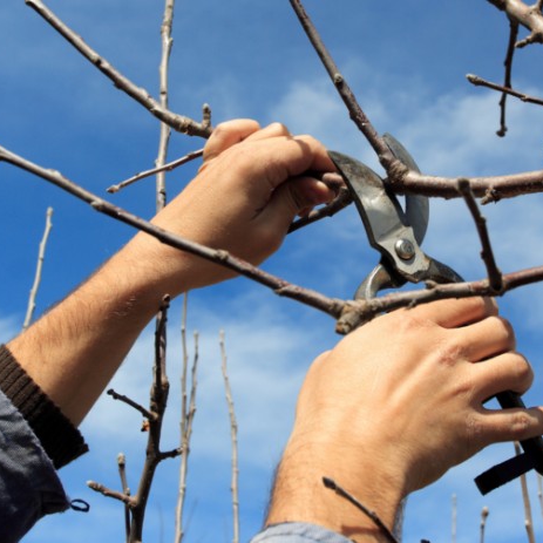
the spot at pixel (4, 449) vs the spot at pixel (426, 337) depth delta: 11.7 cm
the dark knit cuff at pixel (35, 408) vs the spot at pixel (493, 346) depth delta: 12.8 cm
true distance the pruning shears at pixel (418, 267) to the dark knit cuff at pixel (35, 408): 25.0 cm
